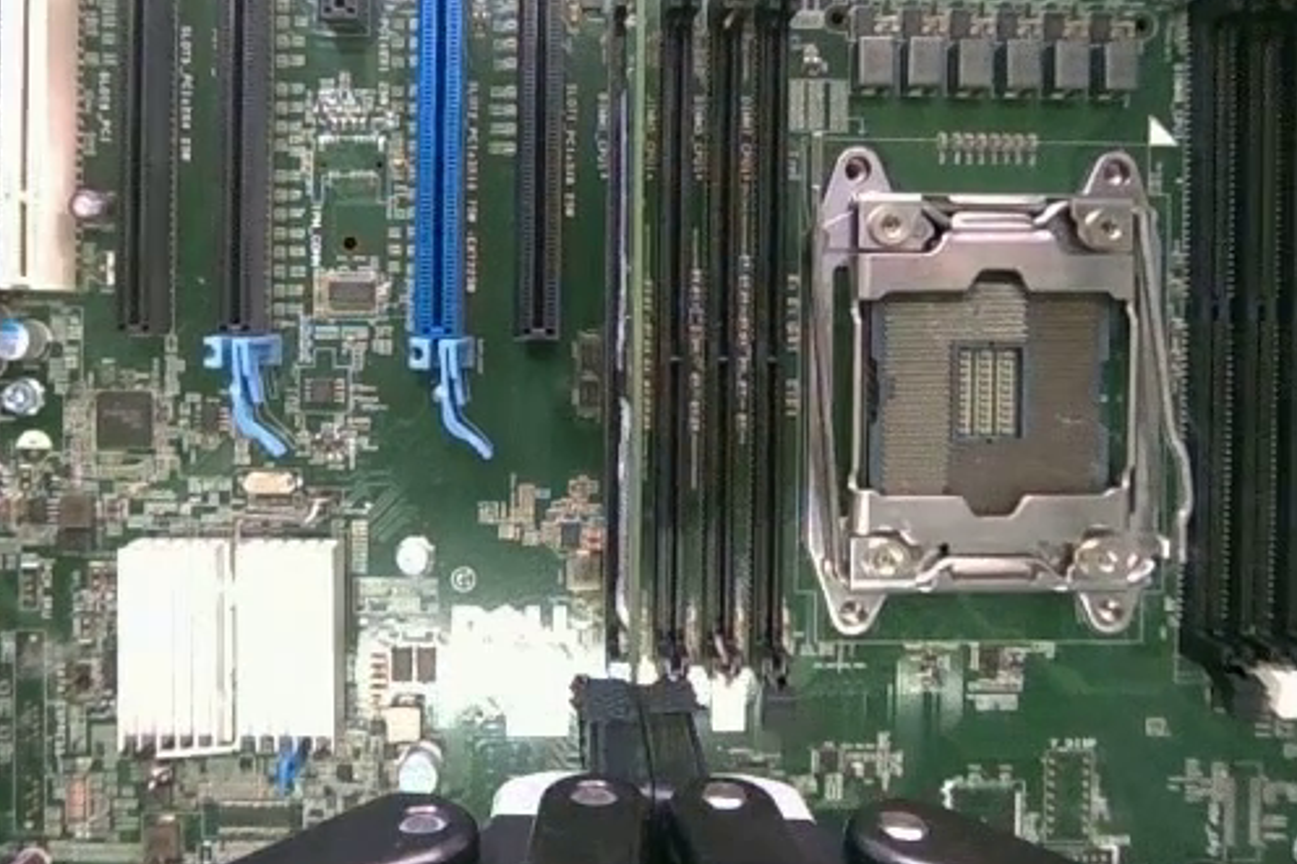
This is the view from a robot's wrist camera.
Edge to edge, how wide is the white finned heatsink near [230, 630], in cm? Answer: roughly 4.5 centimetres
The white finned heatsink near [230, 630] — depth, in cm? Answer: I'd say 20.8 centimetres.
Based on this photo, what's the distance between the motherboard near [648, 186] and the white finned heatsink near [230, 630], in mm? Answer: Estimated: 125 millimetres.
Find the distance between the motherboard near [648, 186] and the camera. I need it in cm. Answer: That's 21.7 centimetres.
